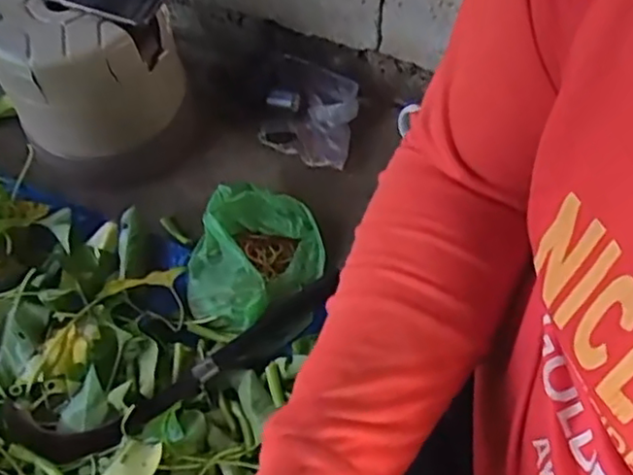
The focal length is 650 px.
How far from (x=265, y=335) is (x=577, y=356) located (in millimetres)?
573

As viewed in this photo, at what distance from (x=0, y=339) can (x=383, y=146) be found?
0.589 m

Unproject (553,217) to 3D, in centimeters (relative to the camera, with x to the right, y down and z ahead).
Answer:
(9.8, -0.8, 26.8)

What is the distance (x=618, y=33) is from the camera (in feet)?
0.677

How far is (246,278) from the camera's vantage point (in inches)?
31.47

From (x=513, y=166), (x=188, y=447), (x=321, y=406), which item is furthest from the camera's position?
(x=188, y=447)

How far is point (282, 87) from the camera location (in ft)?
3.280

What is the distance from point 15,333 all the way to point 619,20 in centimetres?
74.9

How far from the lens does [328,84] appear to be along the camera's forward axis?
40.04 inches

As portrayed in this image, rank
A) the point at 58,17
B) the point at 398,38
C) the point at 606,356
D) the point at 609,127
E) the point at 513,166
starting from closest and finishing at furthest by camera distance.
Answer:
the point at 609,127 → the point at 606,356 → the point at 513,166 → the point at 58,17 → the point at 398,38

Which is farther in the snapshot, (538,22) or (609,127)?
(538,22)

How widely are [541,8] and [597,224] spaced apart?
0.287ft

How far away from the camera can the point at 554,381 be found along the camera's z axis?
0.305 meters

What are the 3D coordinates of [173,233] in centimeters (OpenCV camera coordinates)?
(-19.9, -0.5, 91.0)

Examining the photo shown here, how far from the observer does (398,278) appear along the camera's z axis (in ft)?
1.075

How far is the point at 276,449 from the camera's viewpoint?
0.279 metres

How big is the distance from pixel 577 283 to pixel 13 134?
92.4 cm

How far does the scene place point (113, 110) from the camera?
828 mm

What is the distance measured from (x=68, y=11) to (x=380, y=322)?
644 mm

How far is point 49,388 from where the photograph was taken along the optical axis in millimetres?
750

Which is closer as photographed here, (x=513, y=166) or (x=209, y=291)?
(x=513, y=166)

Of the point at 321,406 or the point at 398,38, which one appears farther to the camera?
the point at 398,38

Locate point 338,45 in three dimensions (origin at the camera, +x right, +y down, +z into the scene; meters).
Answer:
(0.034, -0.298, 1.015)
